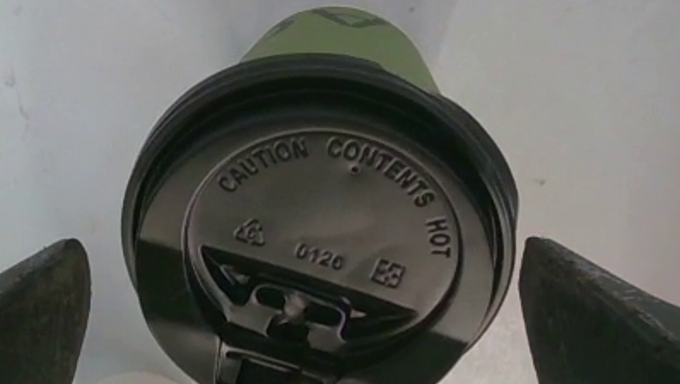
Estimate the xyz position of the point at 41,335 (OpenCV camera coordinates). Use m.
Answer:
(-0.050, 0.024, 0.121)

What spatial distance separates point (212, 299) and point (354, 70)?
0.060 meters

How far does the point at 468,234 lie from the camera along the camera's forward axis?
155 millimetres

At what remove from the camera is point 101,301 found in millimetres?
314

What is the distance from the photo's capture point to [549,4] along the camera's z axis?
247 millimetres

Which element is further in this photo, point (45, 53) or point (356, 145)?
point (45, 53)

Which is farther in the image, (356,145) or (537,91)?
(537,91)

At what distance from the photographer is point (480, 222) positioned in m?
0.155

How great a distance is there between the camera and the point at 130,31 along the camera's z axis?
25.5 cm

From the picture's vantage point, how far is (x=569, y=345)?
122 millimetres

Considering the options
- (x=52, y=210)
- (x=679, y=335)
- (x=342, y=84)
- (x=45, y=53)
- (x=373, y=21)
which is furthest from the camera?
(x=52, y=210)

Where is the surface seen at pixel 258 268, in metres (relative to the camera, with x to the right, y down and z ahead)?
(-0.018, 0.017, 0.160)

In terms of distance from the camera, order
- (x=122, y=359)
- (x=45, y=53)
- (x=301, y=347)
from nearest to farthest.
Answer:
1. (x=301, y=347)
2. (x=45, y=53)
3. (x=122, y=359)

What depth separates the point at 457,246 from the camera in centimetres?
15.7

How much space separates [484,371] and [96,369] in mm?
173

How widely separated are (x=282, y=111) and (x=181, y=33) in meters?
0.126

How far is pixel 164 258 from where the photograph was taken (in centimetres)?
16.0

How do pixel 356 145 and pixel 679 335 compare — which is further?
pixel 356 145

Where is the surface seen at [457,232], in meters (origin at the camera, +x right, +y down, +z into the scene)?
(0.024, 0.008, 0.155)

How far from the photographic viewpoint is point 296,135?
14.5 centimetres

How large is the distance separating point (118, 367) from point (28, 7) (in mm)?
165

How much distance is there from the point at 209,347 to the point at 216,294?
0.014 m

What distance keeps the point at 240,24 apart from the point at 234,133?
0.384ft
